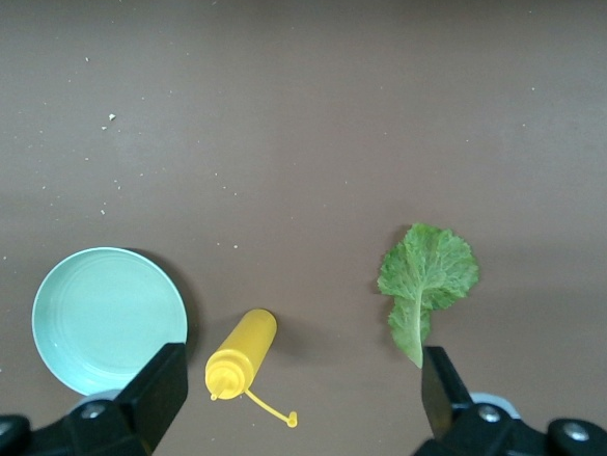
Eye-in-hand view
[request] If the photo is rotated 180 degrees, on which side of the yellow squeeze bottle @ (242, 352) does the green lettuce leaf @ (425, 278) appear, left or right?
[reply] Left
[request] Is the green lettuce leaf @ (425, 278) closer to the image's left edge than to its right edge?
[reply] No
